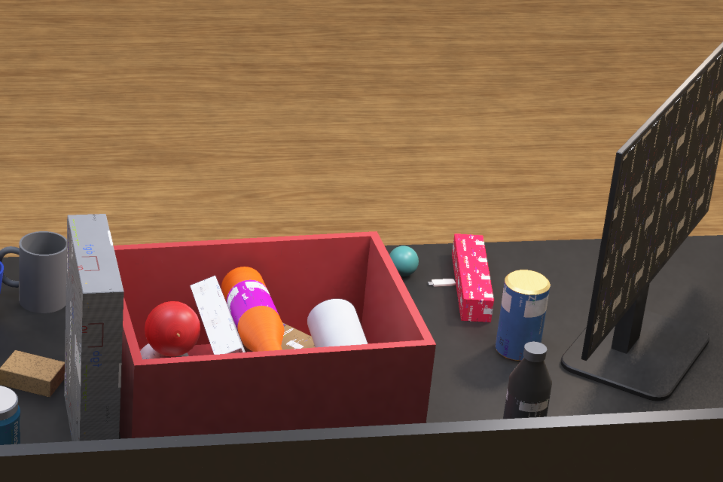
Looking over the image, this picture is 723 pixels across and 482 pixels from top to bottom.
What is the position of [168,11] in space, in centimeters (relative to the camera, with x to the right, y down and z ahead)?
(-52.2, -62.0, 540.0)

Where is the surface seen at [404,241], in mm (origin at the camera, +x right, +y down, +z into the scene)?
(94, 1, 4427)

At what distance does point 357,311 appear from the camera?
2.93 metres

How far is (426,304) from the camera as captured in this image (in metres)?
3.04

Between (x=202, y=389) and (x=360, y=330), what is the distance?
25.0 centimetres

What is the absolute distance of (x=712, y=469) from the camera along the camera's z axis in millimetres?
2299

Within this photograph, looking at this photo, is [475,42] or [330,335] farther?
[475,42]

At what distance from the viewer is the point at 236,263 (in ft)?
9.29

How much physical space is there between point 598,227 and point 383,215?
0.49 m

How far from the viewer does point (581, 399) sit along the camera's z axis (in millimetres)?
2855

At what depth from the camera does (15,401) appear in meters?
2.56

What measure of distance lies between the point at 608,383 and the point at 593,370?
0.03 metres

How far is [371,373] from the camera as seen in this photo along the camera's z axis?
8.622ft

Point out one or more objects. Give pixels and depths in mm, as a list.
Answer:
- can (521, 312): 2881 mm

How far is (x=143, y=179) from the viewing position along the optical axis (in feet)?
14.99

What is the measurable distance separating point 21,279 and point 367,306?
506 mm

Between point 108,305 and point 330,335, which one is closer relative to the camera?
point 108,305

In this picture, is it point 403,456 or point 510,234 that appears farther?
point 510,234
